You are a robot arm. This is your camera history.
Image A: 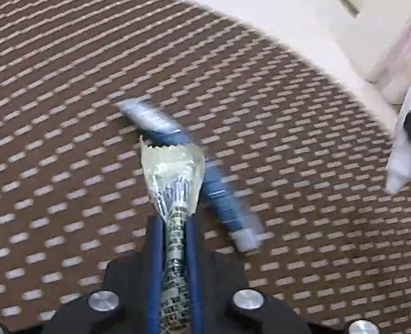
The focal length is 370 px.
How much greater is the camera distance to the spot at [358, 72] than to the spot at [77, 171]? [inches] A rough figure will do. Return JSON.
{"answer_in": 67}
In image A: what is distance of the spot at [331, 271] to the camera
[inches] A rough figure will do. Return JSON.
{"answer_in": 8}
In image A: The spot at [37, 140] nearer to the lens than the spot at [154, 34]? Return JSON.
{"answer": true}
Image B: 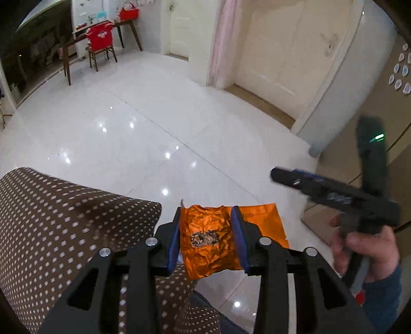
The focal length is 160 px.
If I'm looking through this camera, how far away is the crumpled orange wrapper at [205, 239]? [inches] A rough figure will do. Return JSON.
{"answer_in": 4}
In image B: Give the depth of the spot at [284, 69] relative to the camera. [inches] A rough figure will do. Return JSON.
{"answer_in": 47}
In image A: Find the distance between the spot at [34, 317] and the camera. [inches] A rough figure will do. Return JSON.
{"answer_in": 5}
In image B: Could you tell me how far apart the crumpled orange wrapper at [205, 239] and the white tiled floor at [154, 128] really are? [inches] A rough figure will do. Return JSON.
{"answer_in": 47}
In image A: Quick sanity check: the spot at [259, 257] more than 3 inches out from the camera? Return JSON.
{"answer": true}
